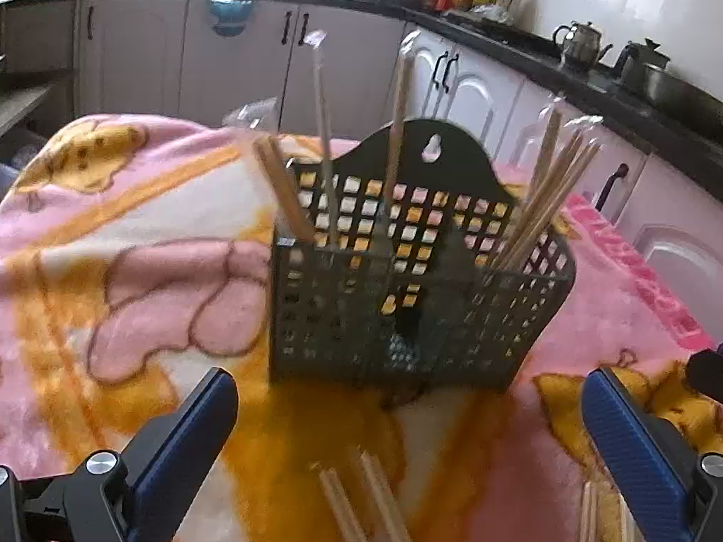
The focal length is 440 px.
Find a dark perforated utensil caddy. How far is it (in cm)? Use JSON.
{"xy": [425, 328], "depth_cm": 26.0}
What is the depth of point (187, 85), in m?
1.36
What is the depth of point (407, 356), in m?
0.31
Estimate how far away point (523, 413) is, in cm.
29.0
